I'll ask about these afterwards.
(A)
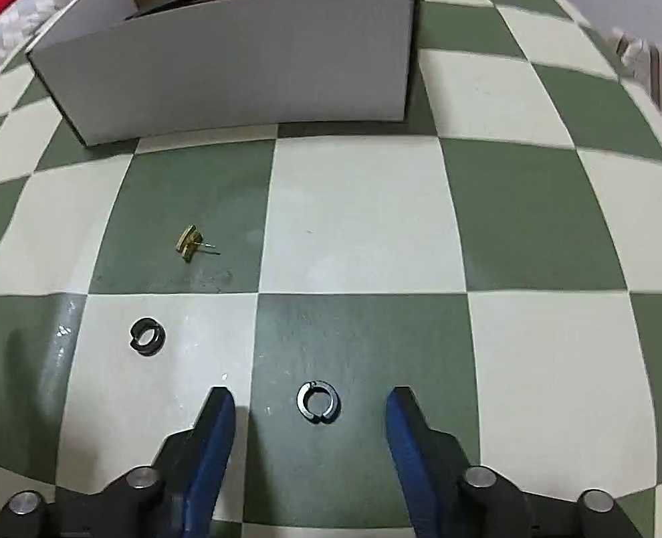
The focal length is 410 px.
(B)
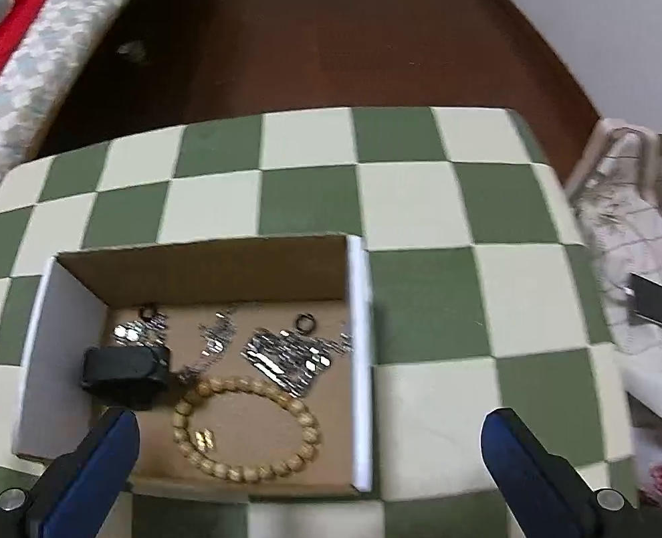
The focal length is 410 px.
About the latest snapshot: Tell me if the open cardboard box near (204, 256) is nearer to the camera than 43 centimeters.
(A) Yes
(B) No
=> A
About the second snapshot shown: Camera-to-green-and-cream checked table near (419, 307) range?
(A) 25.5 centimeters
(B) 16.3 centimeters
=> A
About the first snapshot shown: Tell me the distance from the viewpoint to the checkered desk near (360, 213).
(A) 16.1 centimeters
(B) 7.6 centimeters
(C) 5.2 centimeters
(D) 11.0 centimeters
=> A
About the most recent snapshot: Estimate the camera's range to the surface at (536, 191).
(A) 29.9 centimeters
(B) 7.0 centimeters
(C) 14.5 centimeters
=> A
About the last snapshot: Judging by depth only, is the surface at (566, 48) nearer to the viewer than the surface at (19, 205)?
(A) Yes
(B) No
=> B
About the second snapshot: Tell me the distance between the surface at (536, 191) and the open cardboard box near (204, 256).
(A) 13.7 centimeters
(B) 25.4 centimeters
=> B
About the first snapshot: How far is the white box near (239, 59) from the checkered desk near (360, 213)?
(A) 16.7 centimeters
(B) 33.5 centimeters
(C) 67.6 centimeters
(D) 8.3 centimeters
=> D
